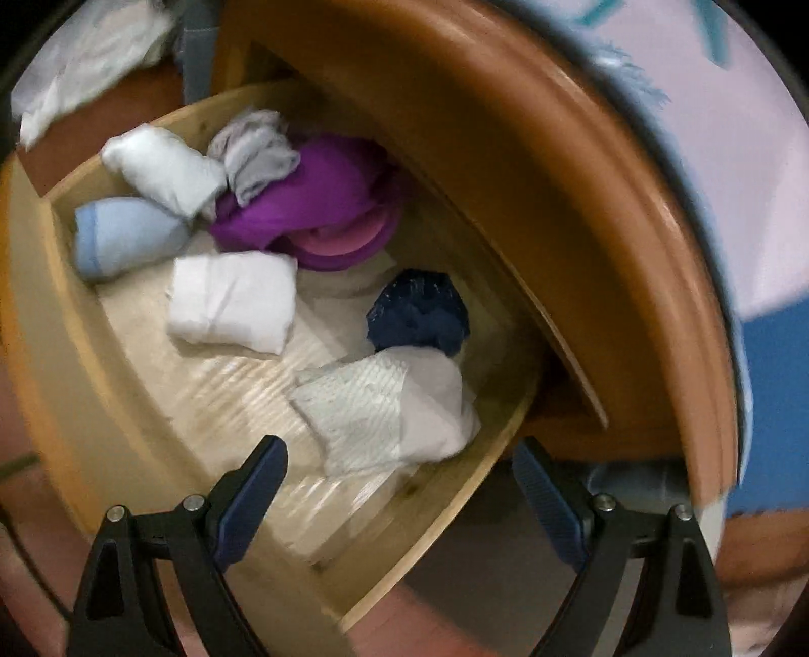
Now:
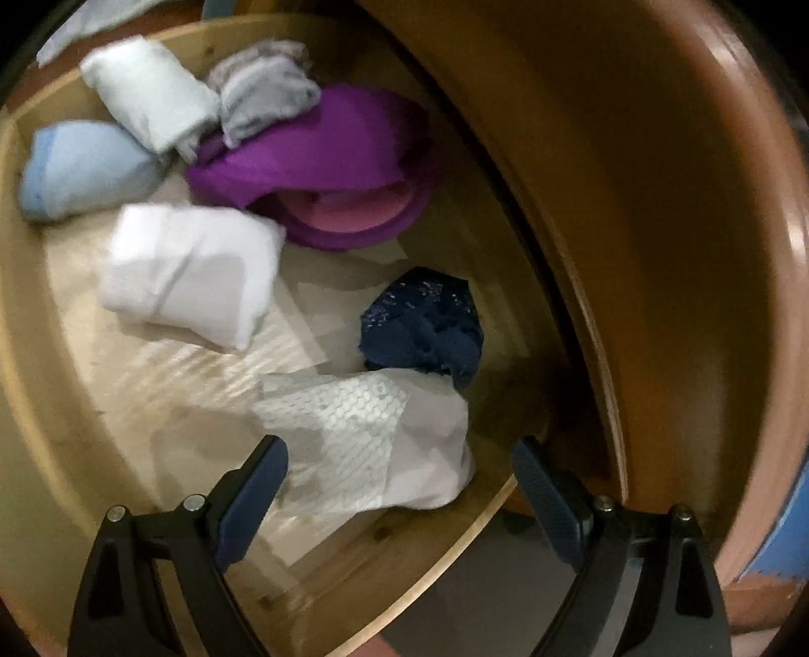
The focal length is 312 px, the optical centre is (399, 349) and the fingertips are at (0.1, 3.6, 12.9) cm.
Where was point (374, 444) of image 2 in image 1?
[387, 402]
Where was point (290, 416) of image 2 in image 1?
[322, 393]
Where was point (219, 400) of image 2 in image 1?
[265, 395]
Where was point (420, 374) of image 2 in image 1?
[416, 348]
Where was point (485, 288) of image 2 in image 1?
[468, 277]
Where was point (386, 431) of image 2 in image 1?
[394, 392]
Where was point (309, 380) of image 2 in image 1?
[333, 367]
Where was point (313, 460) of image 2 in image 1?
[343, 426]
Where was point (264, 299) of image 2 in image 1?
[290, 314]
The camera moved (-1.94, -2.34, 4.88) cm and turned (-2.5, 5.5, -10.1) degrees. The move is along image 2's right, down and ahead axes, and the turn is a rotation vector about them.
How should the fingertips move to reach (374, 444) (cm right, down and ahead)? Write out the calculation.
Match in image 1: (387, 402)
Lens distortion: small
With the camera's turn undone = (387, 402) rotated by (2.5, -5.5, 10.1) degrees = (349, 383)
Disparity in y = 383 - 444 = -61 px
Pixels from centre = 383 - 349 = 34 px
Depth = (focal length · move down - pixels from centre · move ahead) / disparity = (312 · (-2.34) - 34 · 4.88) / (-61) = (-730.08 - 165.92) / (-61) = -896 / (-61) = 14.7 cm
Right of the camera = (x - centre x) · depth / focal length = (374 - 399) · 14.7 / 312 = -1.2 cm
Down from the camera = (y - centre y) · depth / focal length = (444 - 349) · 14.7 / 312 = 4.5 cm
From the fingertips = (right, down, depth) - fingertips = (-1.2, 4.5, 14.7) - (0.1, 3.6, 12.9) = (-1.3, 0.9, 1.8) cm
Between the fingers? maybe
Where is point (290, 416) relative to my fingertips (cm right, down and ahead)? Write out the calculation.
Match in image 1: (322, 393)
Lens distortion: small
With the camera's turn undone = (322, 393) rotated by (2.5, -5.5, 10.1) degrees = (284, 363)
Disparity in y = 363 - 416 = -53 px
Pixels from centre = 363 - 349 = 14 px
Depth = (focal length · move down - pixels from centre · move ahead) / disparity = (312 · (-2.34) - 14 · 4.88) / (-53) = (-730.08 - 68.32) / (-53) = -798.4 / (-53) = 15.1 cm
Right of the camera ≈ -5.6 cm
Down from the camera ≈ 3.5 cm
From the fingertips = (right, down, depth) - fingertips = (-5.6, 3.5, 15.1) - (0.1, 3.6, 12.9) = (-5.7, -0.1, 2.2) cm
Between the fingers? no
